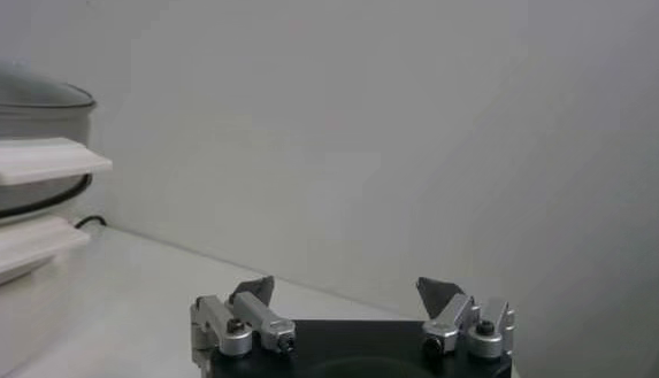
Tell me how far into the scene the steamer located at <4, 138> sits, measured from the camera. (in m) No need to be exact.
0.23 m
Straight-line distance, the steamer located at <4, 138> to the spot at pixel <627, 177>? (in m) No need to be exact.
0.60 m
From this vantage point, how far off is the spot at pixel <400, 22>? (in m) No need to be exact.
0.48 m
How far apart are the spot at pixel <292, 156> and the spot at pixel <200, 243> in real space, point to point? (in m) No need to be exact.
0.20 m
